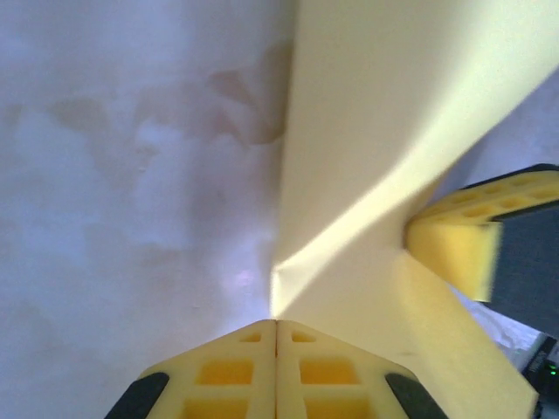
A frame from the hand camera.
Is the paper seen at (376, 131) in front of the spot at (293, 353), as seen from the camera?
No.

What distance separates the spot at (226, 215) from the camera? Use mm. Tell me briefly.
From the lens, the spot at (226, 215) is about 95 millimeters away.

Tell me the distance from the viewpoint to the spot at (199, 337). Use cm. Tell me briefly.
The depth of the spot at (199, 337) is 9.6 centimeters.

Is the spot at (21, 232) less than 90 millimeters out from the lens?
Yes.

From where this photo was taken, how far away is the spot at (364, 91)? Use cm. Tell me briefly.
Measured from the camera, the spot at (364, 91) is 10.8 centimeters away.

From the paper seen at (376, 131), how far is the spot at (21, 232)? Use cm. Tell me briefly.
The 3D distance between the paper seen at (376, 131) and the spot at (21, 232) comes to 10.1 centimeters.

